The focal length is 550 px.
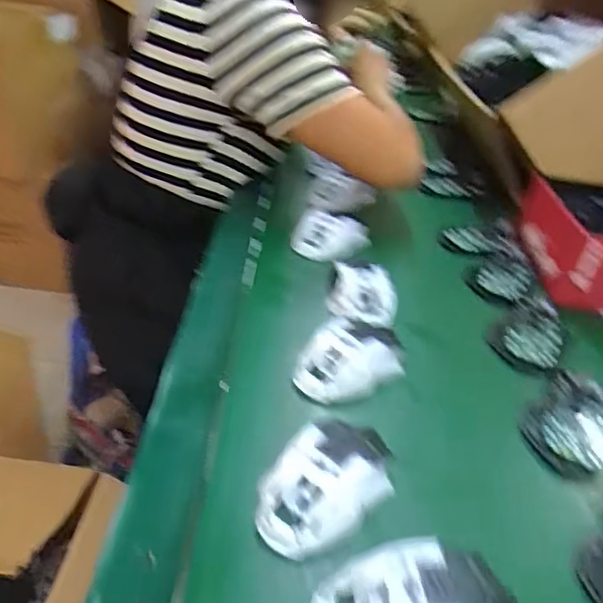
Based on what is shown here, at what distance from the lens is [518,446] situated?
449 mm

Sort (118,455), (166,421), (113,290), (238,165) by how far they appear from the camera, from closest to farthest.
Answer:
(166,421), (238,165), (113,290), (118,455)

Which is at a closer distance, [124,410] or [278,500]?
[278,500]

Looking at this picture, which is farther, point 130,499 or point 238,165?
point 238,165

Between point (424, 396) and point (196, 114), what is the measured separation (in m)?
0.469

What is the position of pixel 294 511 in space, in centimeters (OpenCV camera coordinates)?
(-0.4, 13.7, 35.8)

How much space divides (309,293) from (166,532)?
317 millimetres

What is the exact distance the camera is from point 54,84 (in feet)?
4.650

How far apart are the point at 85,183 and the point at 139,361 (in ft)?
0.964

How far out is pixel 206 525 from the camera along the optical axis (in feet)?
1.172

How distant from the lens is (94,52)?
1642 mm

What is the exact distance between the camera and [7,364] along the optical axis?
1.843 m

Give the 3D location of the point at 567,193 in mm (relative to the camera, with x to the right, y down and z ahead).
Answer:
(333, -135, 688)

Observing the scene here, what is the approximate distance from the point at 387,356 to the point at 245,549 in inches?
8.31

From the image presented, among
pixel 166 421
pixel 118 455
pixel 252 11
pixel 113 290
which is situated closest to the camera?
pixel 166 421

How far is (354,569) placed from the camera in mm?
323

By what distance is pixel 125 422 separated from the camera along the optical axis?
124.3 cm

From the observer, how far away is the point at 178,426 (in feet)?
1.417

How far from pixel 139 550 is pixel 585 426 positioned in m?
0.364

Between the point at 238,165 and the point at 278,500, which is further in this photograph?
the point at 238,165

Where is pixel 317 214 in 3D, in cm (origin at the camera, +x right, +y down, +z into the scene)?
(2.0, -11.0, 69.7)

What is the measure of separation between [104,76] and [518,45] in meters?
1.233

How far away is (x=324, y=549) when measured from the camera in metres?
0.348
